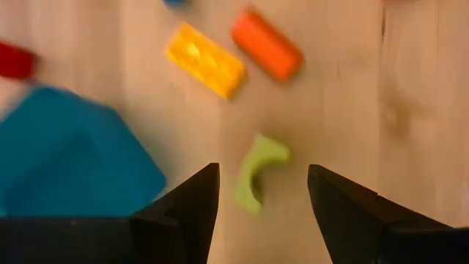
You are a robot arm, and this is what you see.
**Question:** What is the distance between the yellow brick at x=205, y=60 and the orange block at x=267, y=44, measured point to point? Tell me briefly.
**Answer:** Just about 52 mm.

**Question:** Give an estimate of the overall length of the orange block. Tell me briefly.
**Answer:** My estimate is 64 mm.

